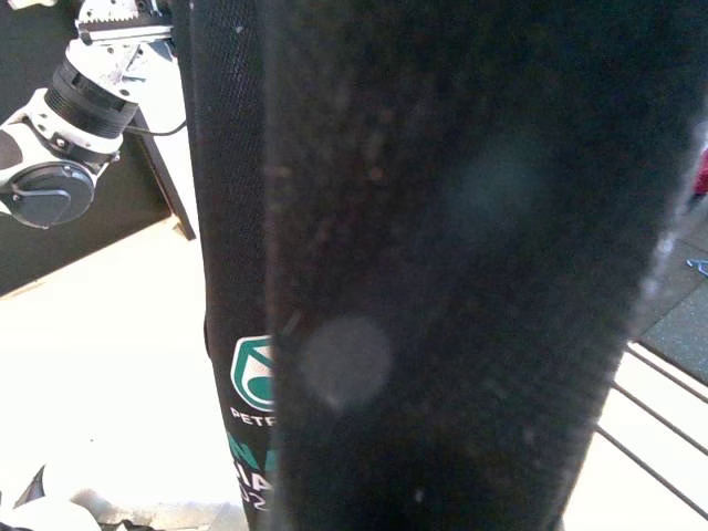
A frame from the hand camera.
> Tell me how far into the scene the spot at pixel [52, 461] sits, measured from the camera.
38.4 cm
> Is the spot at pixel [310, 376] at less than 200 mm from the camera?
Yes
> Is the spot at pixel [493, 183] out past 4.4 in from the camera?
No
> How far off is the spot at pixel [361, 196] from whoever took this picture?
8.7 cm
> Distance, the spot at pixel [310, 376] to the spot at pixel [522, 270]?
5.1 cm
